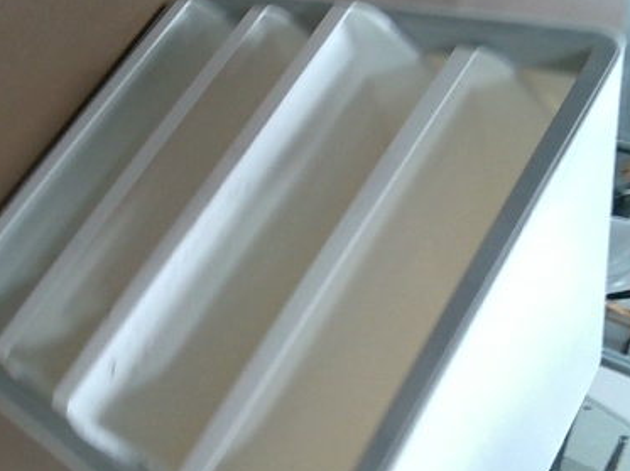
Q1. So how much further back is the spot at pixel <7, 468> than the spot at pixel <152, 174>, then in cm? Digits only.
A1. 8.8

